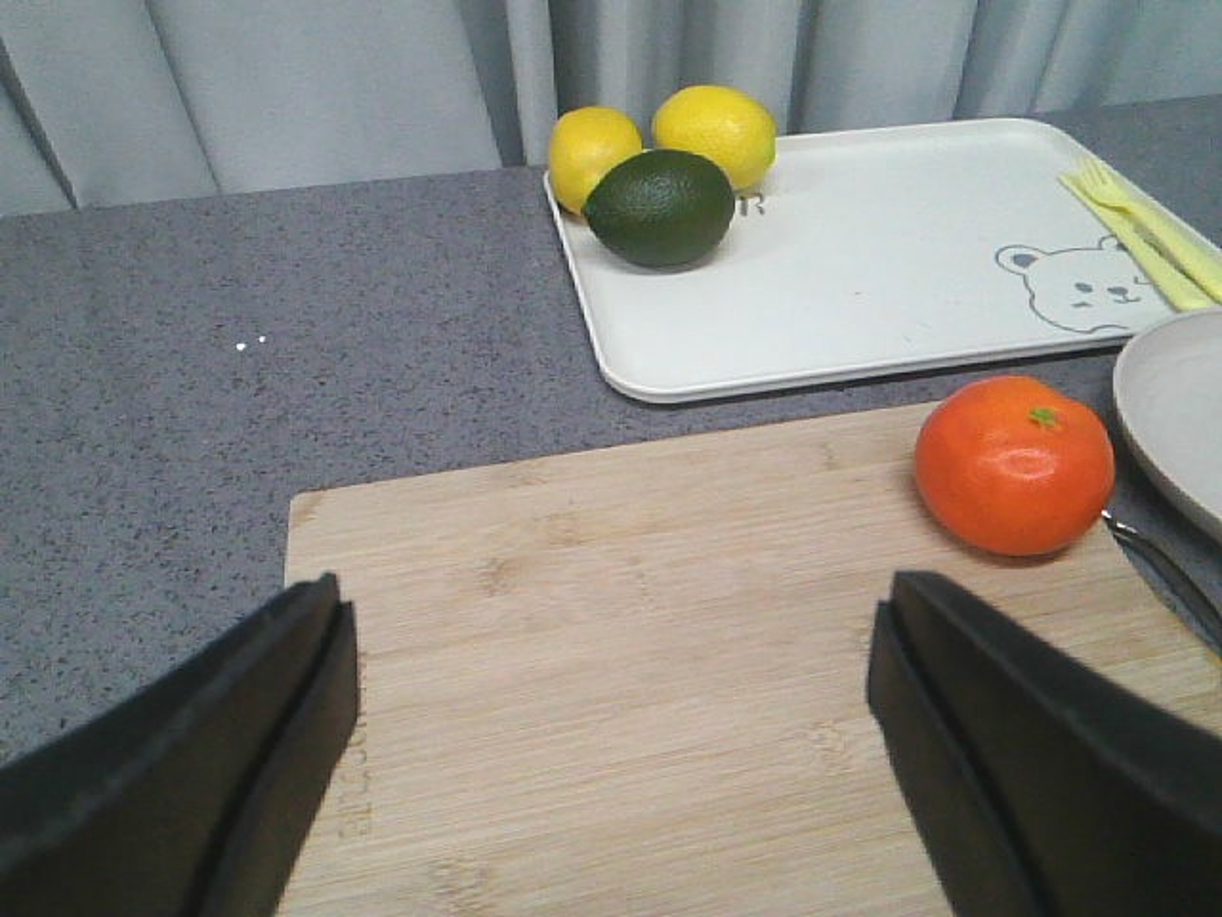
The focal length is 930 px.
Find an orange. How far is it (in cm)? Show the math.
Pixel: (1014, 465)
Edges: (971, 548), (1054, 390)
Size in pixels = sqrt((1054 - 971)^2 + (548 - 390)^2) = 178 px
Physical size: about 6.9 cm
Distance = focal length * physical size / size in pixels = 930 * 6.9 / 178 = 36.1 cm
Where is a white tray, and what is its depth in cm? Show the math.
Pixel: (881, 268)
Edges: (575, 290), (1105, 221)
Size in pixels = sqrt((1105 - 575)^2 + (290 - 221)^2) = 534 px
Physical size: about 34.0 cm
Distance = focal length * physical size / size in pixels = 930 * 34.0 / 534 = 59.2 cm
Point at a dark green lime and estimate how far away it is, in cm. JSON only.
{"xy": [659, 209], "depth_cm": 51.2}
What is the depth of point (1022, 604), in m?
0.358
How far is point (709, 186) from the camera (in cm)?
51.8
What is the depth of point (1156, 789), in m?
0.069
